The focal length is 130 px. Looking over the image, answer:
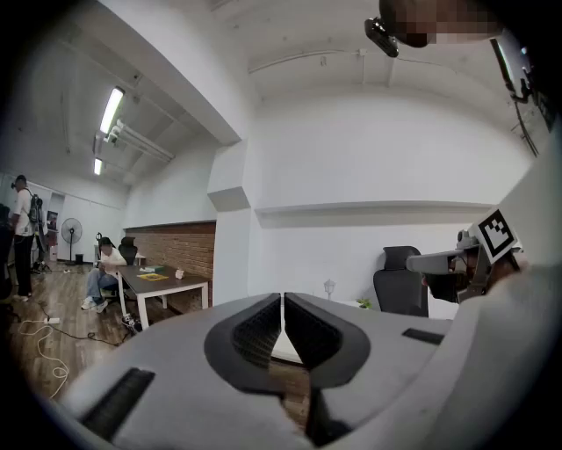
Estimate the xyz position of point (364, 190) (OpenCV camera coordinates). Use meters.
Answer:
(0.607, -0.256, 0.861)

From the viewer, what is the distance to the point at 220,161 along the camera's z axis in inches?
45.65

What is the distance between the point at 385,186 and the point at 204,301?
2102 mm

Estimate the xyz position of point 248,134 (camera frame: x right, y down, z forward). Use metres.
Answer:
(-0.349, -0.960, 1.228)

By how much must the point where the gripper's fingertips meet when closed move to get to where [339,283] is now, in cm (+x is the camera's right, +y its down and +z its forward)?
(44.5, 40.6, 83.8)

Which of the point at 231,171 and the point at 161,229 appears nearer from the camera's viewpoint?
the point at 231,171

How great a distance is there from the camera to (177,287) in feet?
3.219

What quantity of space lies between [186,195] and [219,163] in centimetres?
90.1

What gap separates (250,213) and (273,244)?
0.349m

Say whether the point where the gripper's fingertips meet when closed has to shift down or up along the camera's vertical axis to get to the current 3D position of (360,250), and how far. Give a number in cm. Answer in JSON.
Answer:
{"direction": "down", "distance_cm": 14.8}

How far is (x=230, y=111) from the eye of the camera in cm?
92.7

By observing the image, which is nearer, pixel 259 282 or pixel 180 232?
pixel 259 282

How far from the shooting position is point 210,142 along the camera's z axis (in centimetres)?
169.2

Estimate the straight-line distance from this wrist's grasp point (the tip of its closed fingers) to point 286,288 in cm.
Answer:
108.6

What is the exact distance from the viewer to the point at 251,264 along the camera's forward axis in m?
1.066

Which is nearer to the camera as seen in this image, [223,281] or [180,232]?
[223,281]

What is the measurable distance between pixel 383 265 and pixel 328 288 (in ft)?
1.650

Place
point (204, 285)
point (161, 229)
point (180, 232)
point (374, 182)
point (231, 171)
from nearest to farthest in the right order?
point (374, 182), point (231, 171), point (204, 285), point (180, 232), point (161, 229)

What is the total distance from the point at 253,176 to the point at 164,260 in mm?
2140

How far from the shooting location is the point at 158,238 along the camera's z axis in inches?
77.64

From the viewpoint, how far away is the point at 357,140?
3.080 feet

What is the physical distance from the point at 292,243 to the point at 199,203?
4.062ft

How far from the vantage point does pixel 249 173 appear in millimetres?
1101

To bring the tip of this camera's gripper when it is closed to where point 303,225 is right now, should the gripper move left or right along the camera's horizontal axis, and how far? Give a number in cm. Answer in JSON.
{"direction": "right", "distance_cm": 17.8}

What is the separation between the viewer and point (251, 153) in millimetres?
1129

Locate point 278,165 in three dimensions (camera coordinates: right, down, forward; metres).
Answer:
(-0.027, -0.538, 1.136)

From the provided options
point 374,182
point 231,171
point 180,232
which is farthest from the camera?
point 180,232
